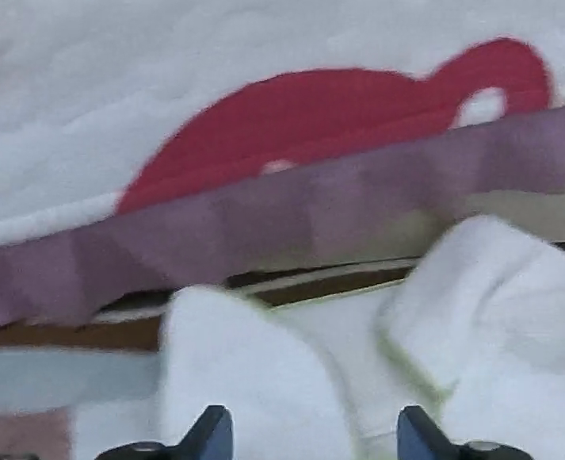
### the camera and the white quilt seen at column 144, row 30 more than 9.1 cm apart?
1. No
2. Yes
2.

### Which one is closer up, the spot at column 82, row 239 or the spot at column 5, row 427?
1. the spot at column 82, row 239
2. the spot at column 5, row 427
2.

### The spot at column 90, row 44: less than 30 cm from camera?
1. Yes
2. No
1.

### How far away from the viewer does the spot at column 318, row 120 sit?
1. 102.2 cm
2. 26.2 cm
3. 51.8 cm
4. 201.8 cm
2.

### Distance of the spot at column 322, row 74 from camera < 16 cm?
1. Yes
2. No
2.

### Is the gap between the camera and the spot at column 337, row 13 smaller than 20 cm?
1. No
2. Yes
1.

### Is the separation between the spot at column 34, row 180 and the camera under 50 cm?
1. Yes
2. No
1.

